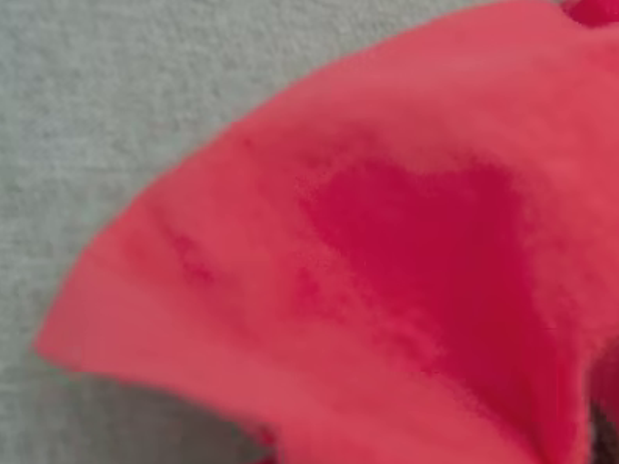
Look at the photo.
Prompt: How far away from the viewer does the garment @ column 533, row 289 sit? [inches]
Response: ~3.2 inches.

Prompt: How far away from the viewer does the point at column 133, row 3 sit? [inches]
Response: ~6.0 inches.

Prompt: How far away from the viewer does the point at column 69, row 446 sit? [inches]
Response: ~4.0 inches.

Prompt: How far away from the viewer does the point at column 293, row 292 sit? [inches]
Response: ~3.6 inches.

